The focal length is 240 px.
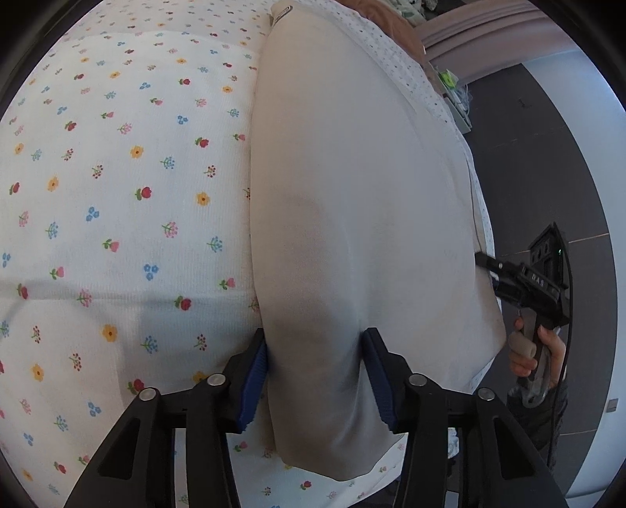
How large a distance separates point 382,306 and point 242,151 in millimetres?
136

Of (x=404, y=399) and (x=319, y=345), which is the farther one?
(x=319, y=345)

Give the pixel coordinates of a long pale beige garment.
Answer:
(352, 176)

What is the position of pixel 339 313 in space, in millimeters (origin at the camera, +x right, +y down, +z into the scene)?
(12, 20, 114)

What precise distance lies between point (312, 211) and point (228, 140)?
0.07 metres

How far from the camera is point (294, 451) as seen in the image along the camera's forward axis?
0.337 feet

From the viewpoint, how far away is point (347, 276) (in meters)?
0.12

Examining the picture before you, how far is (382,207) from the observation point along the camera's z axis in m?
0.19

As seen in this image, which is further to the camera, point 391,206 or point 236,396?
point 391,206

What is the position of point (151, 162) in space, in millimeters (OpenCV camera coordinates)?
(-81, -54, 90)

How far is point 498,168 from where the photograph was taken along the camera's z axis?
3.648 feet

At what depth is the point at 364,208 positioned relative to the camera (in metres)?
0.17

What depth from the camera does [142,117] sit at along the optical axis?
0.282 feet

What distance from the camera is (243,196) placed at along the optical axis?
0.12 metres

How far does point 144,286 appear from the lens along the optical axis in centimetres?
8.4

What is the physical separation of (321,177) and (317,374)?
0.11 m

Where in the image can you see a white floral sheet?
[117, 176]

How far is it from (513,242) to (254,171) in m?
1.56

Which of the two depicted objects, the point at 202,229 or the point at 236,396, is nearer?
the point at 236,396
